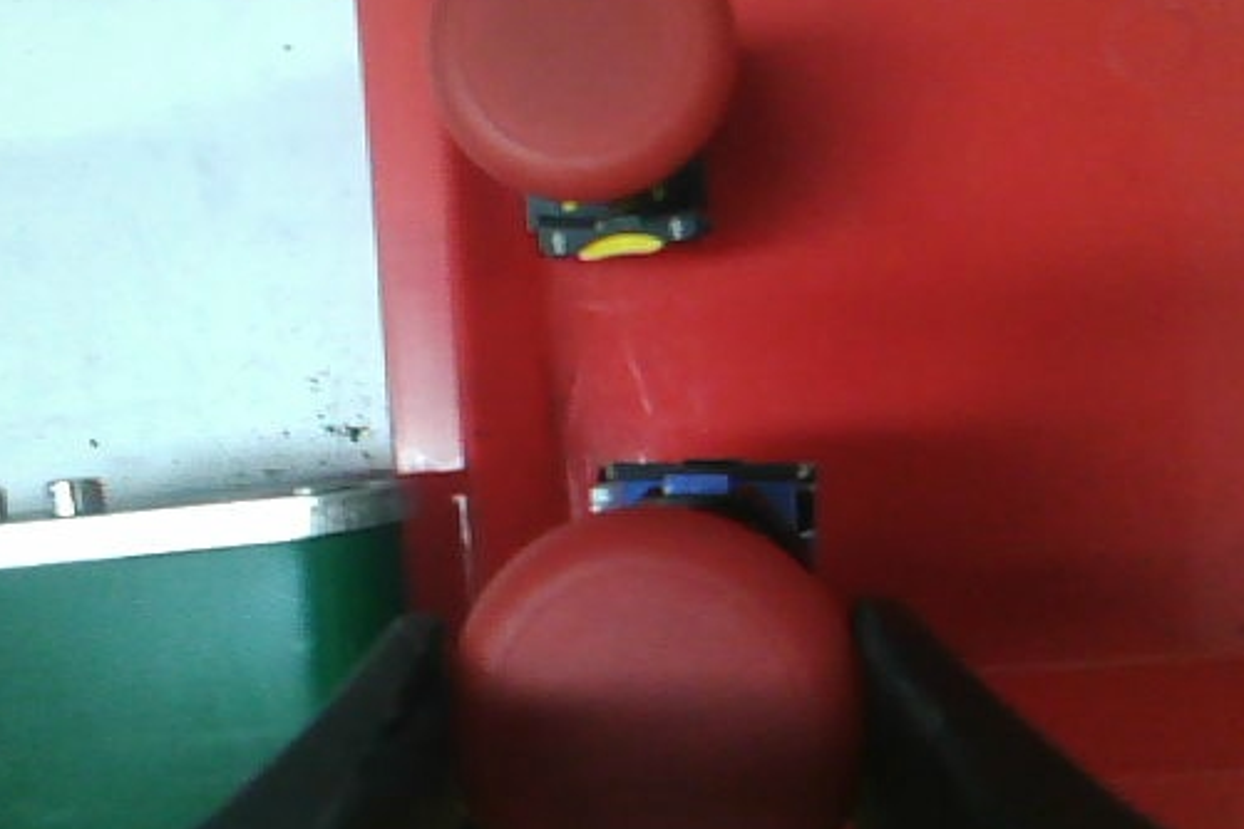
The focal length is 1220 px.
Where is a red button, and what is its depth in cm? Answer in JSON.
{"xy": [584, 33], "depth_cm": 15.1}
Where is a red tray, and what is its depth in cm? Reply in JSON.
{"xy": [1071, 264], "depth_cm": 22.0}
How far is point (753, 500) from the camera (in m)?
0.13
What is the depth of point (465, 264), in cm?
19.8
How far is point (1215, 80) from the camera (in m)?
0.22
